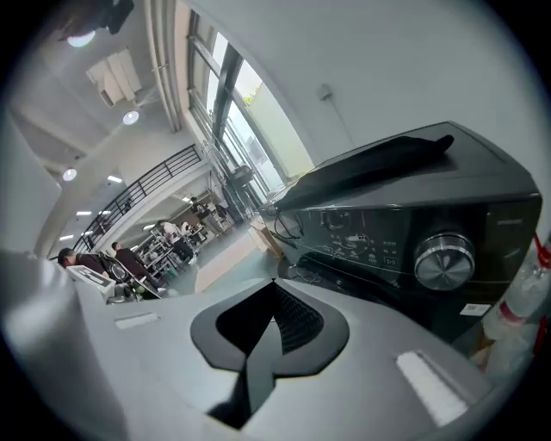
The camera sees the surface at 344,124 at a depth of 25.9 inches.
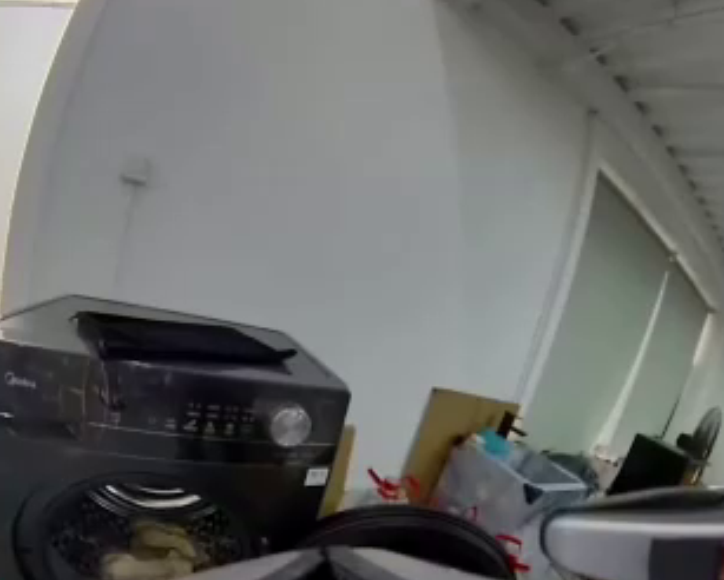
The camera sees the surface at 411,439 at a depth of 61.2 inches.
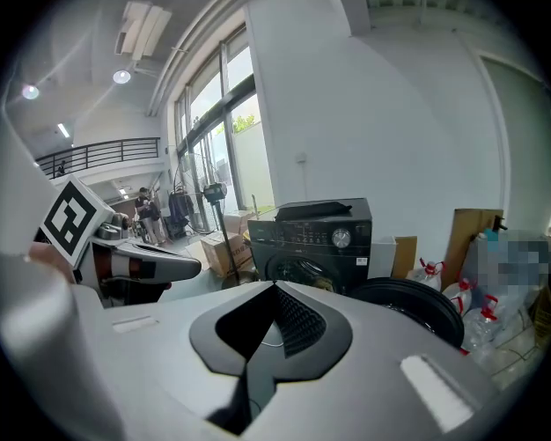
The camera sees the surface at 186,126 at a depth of 106.0 inches.
